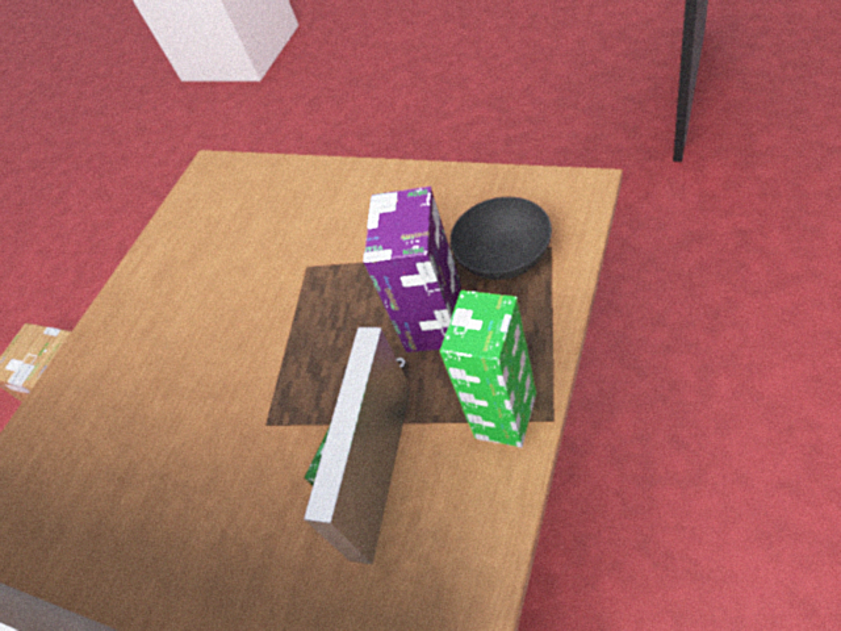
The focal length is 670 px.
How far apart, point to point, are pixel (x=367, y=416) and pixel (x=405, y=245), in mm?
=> ~222 mm
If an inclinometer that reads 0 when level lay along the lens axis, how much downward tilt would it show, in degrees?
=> ~51°
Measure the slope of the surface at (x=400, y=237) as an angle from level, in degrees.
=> ~0°
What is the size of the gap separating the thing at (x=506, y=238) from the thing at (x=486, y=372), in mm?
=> ~161 mm
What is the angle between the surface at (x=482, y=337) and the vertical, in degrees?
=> ~90°
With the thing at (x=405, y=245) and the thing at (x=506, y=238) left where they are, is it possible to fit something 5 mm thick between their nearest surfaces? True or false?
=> True
